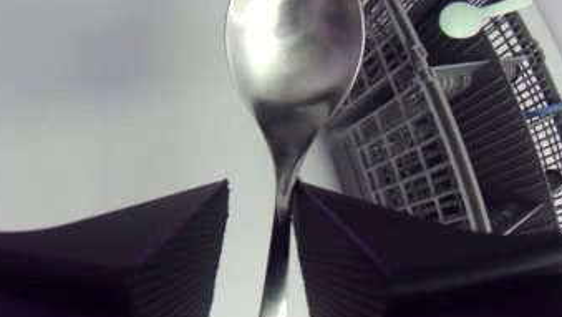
the basket seen at [446, 158] camera range - 17.8 centimetres
the surface at [342, 47] camera range - 10.8 centimetres
the surface at [203, 24] camera range - 27.2 centimetres
